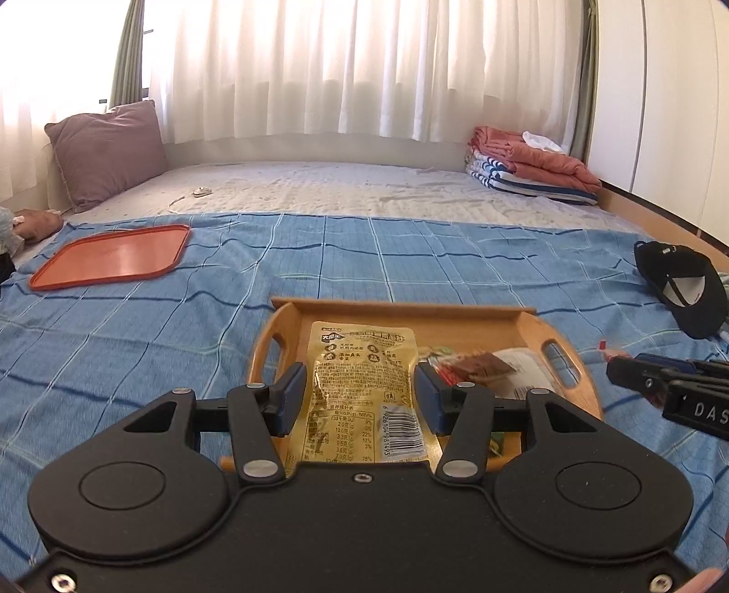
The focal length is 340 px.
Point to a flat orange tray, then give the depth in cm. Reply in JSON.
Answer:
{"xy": [114, 255], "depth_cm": 57.0}

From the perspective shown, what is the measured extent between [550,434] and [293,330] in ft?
1.162

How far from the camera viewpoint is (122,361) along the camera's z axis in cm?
32.6

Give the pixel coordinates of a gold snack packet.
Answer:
(360,397)

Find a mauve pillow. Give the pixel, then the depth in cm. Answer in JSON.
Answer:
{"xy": [109, 150], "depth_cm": 98.3}

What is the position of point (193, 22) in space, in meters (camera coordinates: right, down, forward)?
(-0.819, -1.278, 1.106)

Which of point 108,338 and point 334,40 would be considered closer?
point 108,338

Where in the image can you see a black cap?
(683, 287)

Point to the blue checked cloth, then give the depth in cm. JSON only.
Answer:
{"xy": [410, 255], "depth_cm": 65.3}

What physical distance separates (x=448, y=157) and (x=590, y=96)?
889 mm

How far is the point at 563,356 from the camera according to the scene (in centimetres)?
37.1

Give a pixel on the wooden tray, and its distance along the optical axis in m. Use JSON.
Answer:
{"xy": [401, 306], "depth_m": 0.445}

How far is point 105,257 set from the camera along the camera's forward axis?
22.07 inches

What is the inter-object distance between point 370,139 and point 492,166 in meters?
0.581

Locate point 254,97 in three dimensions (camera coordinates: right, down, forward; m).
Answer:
(-0.508, -0.884, 1.355)

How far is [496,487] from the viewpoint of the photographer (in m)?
0.052

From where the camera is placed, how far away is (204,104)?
133.4cm

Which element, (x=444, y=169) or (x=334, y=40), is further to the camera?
(x=444, y=169)

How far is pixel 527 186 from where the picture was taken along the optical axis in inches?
48.49

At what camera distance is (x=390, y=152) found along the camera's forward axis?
1.540 meters

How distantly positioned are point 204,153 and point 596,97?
6.503ft

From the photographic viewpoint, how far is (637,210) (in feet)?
3.400

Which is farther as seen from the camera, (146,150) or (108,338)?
(146,150)
